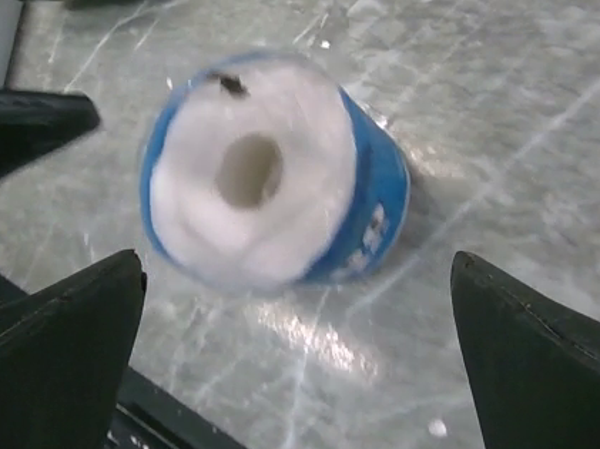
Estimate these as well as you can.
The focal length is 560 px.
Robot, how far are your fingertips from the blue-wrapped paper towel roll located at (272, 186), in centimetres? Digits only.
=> 10.9
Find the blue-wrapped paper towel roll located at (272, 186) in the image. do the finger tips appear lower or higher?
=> lower
